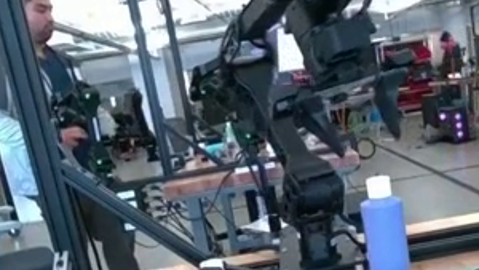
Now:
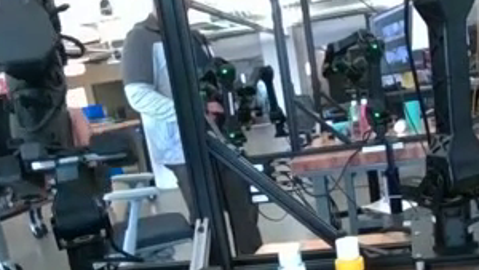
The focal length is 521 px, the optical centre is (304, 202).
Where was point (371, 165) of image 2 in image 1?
[245, 185]
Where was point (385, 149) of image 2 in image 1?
[258, 169]
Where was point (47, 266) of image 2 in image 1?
out of view
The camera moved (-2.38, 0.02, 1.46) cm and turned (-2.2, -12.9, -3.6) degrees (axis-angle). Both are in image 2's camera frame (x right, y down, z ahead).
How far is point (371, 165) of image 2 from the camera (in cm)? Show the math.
Match in image 1: (245, 185)
Lens distortion: small
With the camera's turn undone = (245, 185) rotated by (2.2, 12.9, 3.6) degrees = (365, 165)
Shift in x = 365 - 371 = -6 px, too small to triangulate
Estimated depth: about 198.9 cm
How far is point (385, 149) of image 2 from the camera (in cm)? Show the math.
Match in image 1: (258, 169)
Lens distortion: small
With the camera's turn undone = (258, 169) rotated by (2.2, 12.9, 3.6) degrees = (379, 149)
Shift in x = 379 - 385 = -6 px, too small to triangulate
Estimated depth: about 196.6 cm
